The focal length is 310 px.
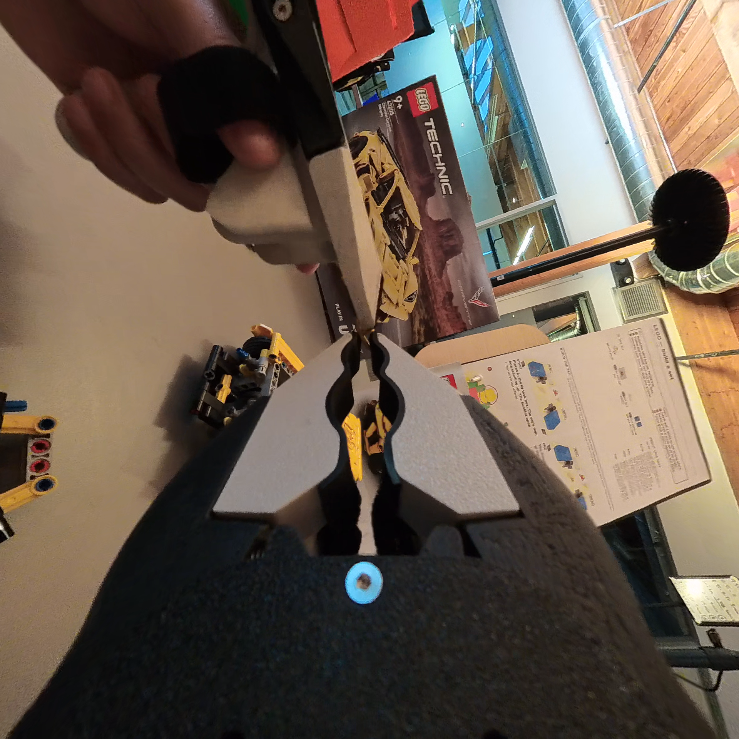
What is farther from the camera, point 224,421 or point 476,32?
point 476,32

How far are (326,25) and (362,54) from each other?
0.099 metres

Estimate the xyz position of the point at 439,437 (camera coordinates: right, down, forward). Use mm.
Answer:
(18, 18, 81)

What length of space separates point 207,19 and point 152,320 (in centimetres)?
16.5

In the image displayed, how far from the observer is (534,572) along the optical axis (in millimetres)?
54

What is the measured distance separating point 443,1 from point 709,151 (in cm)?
387.7

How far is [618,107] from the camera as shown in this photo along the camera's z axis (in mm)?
2620

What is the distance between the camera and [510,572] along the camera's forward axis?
0.051 metres

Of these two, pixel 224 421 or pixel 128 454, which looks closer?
pixel 128 454

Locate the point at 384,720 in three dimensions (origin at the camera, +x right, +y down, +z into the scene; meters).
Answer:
(0.002, 0.042, 0.037)

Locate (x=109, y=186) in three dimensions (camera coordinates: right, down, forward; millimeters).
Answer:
(-171, -120, 204)

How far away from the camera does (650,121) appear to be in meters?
2.908

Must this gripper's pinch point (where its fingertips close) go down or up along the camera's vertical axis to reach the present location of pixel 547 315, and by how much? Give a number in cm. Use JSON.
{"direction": "up", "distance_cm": 63.6}

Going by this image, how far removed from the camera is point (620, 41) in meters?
3.187

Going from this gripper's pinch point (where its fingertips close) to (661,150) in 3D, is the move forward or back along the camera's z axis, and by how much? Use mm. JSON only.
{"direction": "forward", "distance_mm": 2705}

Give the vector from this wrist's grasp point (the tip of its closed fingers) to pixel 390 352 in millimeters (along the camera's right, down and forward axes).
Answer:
(9, 9, -35)

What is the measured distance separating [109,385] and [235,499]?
159 mm

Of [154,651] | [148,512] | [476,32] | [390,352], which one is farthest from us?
[476,32]

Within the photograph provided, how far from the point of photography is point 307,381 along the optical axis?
102 millimetres

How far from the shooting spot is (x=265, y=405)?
3.60 inches

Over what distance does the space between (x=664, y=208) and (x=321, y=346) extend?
69.81 inches

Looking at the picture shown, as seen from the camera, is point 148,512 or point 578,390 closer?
point 148,512

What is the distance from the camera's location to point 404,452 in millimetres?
77

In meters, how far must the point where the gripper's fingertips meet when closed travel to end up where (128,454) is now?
0.149

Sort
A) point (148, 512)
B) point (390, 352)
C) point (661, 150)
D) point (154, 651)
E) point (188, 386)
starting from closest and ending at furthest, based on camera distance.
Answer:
point (154, 651), point (148, 512), point (390, 352), point (188, 386), point (661, 150)

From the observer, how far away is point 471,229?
0.469 meters

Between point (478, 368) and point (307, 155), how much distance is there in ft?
1.379
